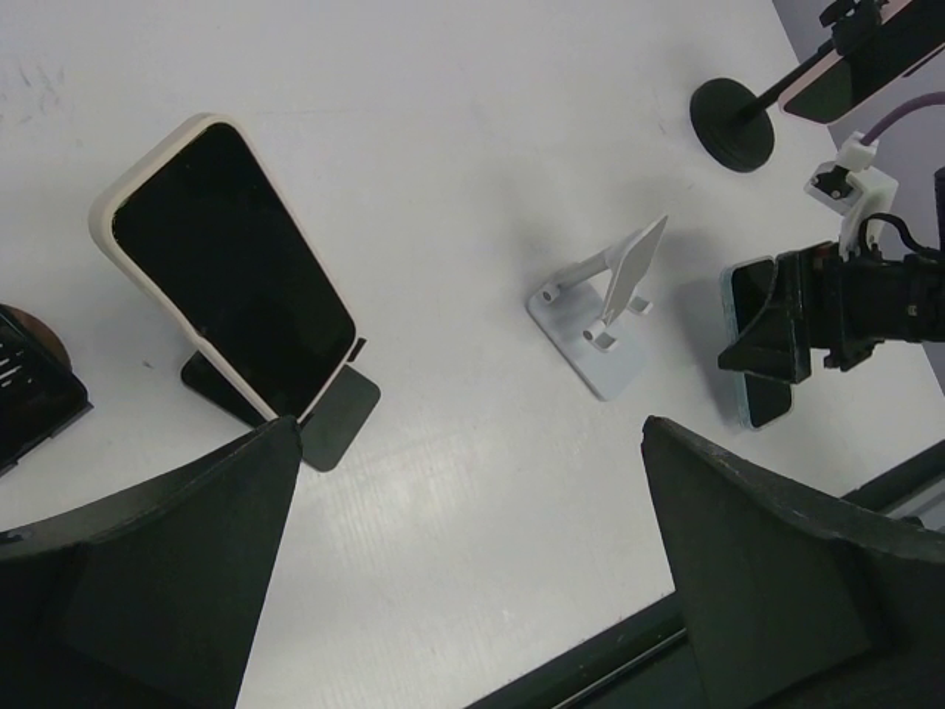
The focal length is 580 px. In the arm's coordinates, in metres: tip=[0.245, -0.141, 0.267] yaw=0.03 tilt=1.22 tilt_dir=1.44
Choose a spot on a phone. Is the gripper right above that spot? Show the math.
Phone: pixel (198, 225)
Going straight down, the gripper lands at: (313, 496)
Error right in the image ~ -0.078 m
Error up in the image ~ 0.093 m
Image right, in the arm's axes = (cos(yaw), sin(yaw)) = (cos(0.03), sin(0.03)) = (1.000, 0.030)
Image up, in the arm's axes = (-sin(yaw), cos(yaw)) = (-0.030, 1.000)
Move = error right * image right + error up * image up = -0.078 * (1.000, 0.030) + 0.093 * (-0.030, 1.000) = (-0.081, 0.091) m
Goal = tip + move = (0.245, -0.141) + (-0.081, 0.091) = (0.164, -0.050) m
Length of the move = sqrt((-0.081)**2 + 0.091**2) = 0.122 m
Lined up (within 0.02 m)? 0.122 >= 0.02, so no
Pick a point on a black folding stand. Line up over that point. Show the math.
Black folding stand: pixel (343, 409)
Going straight down, the gripper lands at: (313, 496)
Error right in the image ~ 0.014 m
Error up in the image ~ 0.057 m
Image right, in the arm's axes = (cos(yaw), sin(yaw)) = (cos(0.03), sin(0.03)) = (1.000, 0.030)
Image up, in the arm's axes = (-sin(yaw), cos(yaw)) = (-0.030, 1.000)
Move = error right * image right + error up * image up = 0.014 * (1.000, 0.030) + 0.057 * (-0.030, 1.000) = (0.012, 0.057) m
Goal = tip + move = (0.245, -0.141) + (0.012, 0.057) = (0.257, -0.084) m
Length of the move = sqrt(0.012**2 + 0.057**2) = 0.058 m
Lined up already (within 0.02 m)? 0.058 >= 0.02, so no
